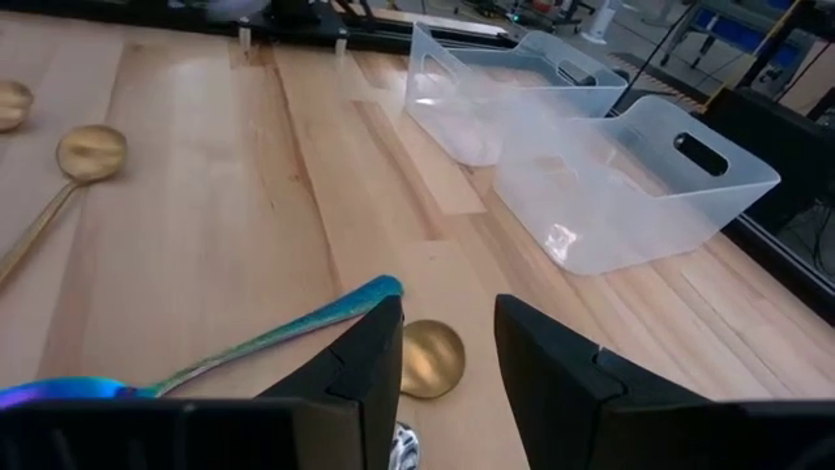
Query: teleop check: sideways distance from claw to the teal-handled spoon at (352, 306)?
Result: Left by 4.7 centimetres
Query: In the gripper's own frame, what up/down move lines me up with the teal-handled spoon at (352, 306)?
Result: Down by 6.7 centimetres
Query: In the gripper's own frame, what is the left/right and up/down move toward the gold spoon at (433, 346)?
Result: Left by 0.1 centimetres and down by 7.4 centimetres
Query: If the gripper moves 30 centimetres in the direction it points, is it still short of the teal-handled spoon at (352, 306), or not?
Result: No
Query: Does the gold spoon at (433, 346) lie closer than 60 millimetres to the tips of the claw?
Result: No
